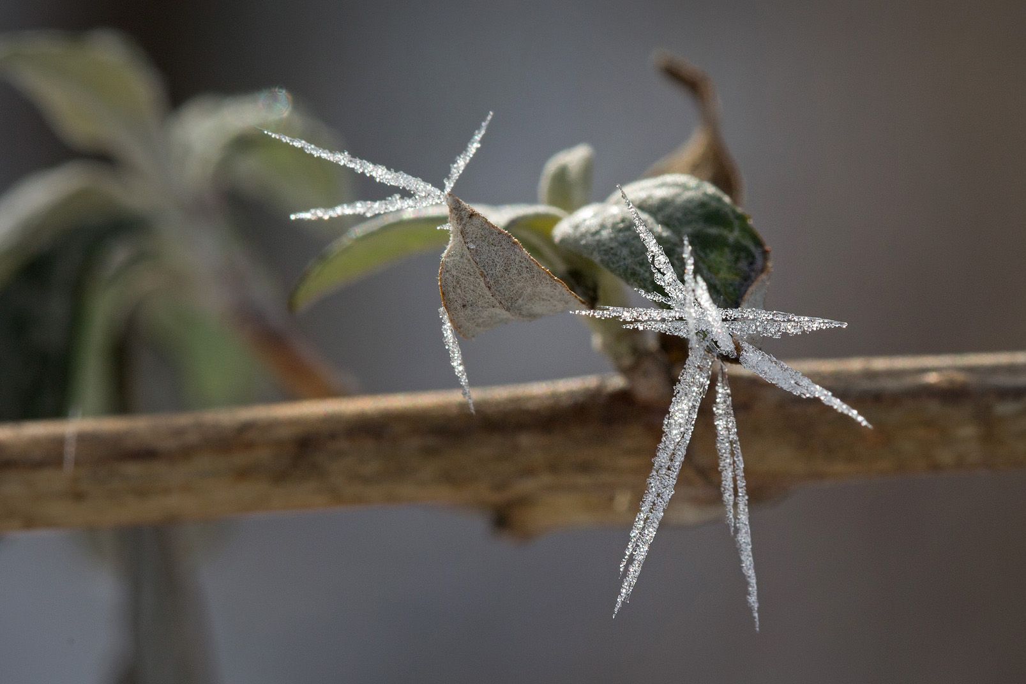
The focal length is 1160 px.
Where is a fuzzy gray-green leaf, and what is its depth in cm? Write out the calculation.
Location: (670, 226)
Edge pixels: (565, 219), (767, 249)
Apparent size = √((767 − 565)² + (249 − 219)²) = 204 px
Real size ≈ 1.1 cm
Depth = focal length × real size ÷ apparent size = 1160 × 1.1 ÷ 204 = 6.3 cm
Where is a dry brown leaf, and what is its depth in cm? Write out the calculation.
Location: (704, 136)
Edge pixels: (675, 57), (735, 202)
Apparent size = √((735 − 675)² + (202 − 57)²) = 157 px
Real size ≈ 1.1 cm
Depth = focal length × real size ÷ apparent size = 1160 × 1.1 ÷ 157 = 8.1 cm
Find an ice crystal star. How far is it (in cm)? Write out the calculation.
Location: (694, 386)
Edge pixels: (684, 238), (755, 626)
Apparent size = √((755 − 684)² + (626 − 238)²) = 394 px
Real size ≈ 2.0 cm
Depth = focal length × real size ÷ apparent size = 1160 × 2.0 ÷ 394 = 5.9 cm
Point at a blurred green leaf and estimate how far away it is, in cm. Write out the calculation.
Location: (415, 239)
Edge pixels: (302, 272), (565, 214)
Apparent size = √((565 − 302)² + (272 − 214)²) = 269 px
Real size ≈ 1.6 cm
Depth = focal length × real size ÷ apparent size = 1160 × 1.6 ÷ 269 = 6.9 cm
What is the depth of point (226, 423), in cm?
8.0
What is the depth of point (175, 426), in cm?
8.1
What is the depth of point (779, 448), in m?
0.07
